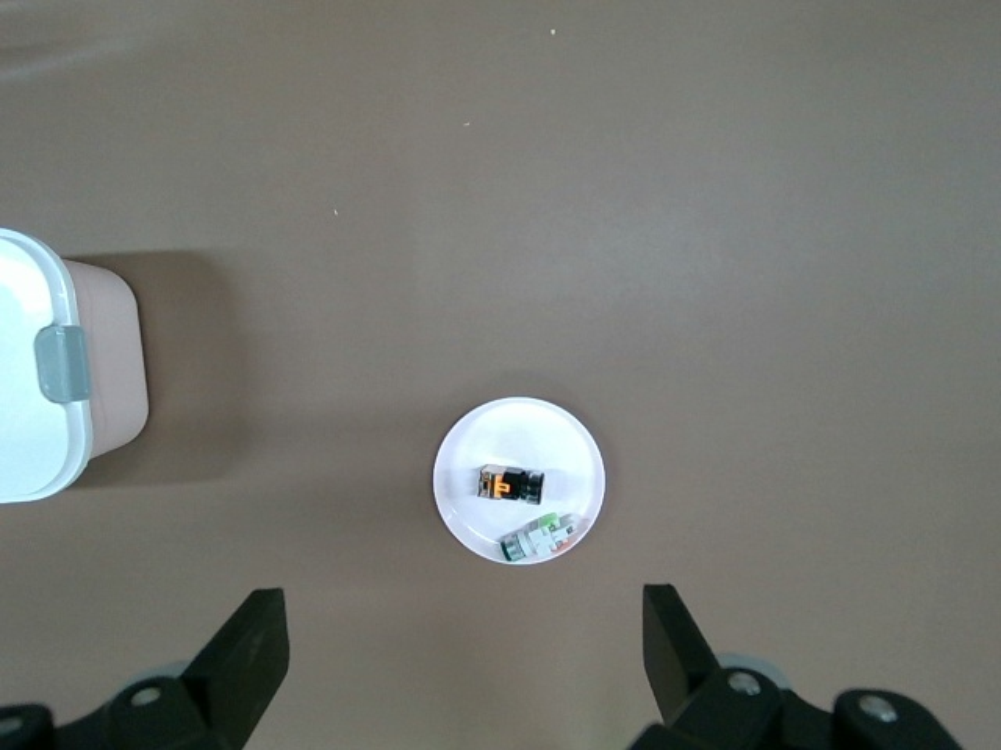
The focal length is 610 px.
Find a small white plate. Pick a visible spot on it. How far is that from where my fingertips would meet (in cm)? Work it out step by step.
Where the fingertips would meet: at (463, 597), depth ≈ 16.4 cm
Small white plate: at (526, 433), depth ≈ 66.0 cm
Forward = object depth - fingertip depth = 66.0 - 16.4 = 49.6 cm
Right of the fingertips ≈ 3.5 cm
Down from the fingertips ≈ 0.1 cm
Straight-line distance = sqrt(forward^2 + right^2 + down^2) = sqrt(49.6^2 + 3.5^2 + 0.1^2) = 49.7 cm
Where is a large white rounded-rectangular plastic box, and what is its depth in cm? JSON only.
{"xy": [74, 405], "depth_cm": 51.7}
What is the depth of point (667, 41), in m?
0.618
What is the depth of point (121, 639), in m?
0.700
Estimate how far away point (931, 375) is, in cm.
64.2
